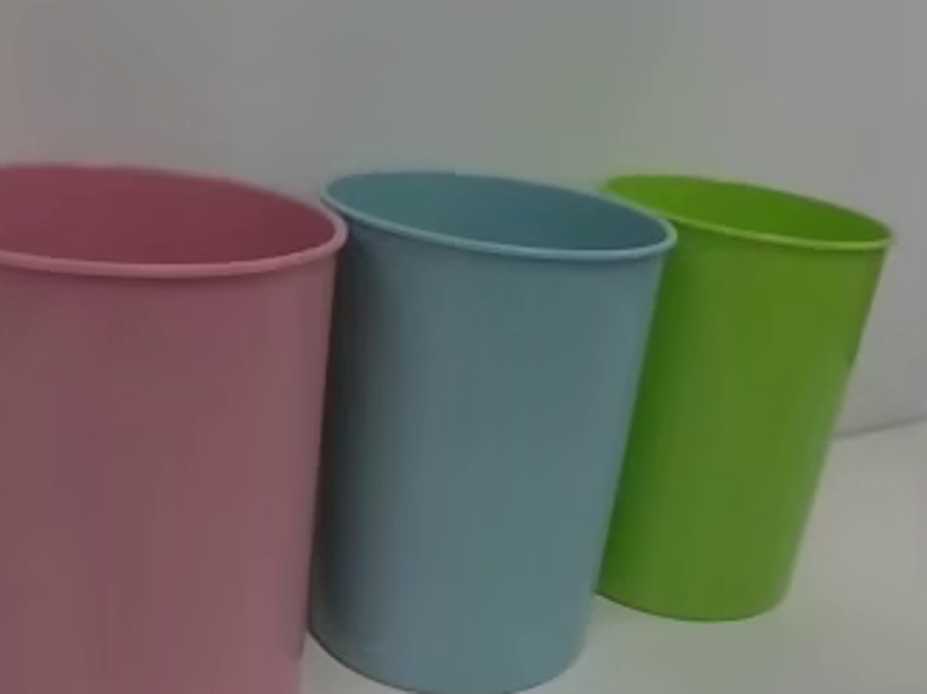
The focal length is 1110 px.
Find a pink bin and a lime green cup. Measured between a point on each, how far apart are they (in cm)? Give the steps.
Pink bin: at (99, 470), depth: about 37.8 cm
Lime green cup: at (728, 394), depth: about 57.9 cm
Difference in the image plane: about 25.4 cm
Depth difference = 57.9 - 37.8 = 20.1 cm
Distance = sqrt(difference in the image plane^2 + depth difference^2) = sqrt(25.4^2 + 20.1^2) = 32.4 cm
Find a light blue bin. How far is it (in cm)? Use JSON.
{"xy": [473, 425], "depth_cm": 47.5}
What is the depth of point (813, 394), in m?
0.592
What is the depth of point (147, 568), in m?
0.399
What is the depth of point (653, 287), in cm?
49.8
